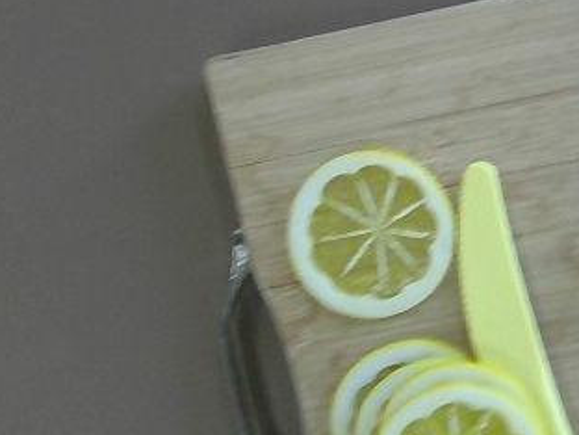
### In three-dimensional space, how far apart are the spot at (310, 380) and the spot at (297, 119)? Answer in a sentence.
They're about 90 mm apart.

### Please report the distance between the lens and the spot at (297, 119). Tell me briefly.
303 mm or so.

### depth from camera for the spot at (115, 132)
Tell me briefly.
330 mm or so.

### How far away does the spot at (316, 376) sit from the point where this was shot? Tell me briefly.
Estimated at 306 mm.

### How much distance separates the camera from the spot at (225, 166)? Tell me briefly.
325 mm.

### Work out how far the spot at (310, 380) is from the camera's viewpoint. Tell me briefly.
Depth: 307 mm.

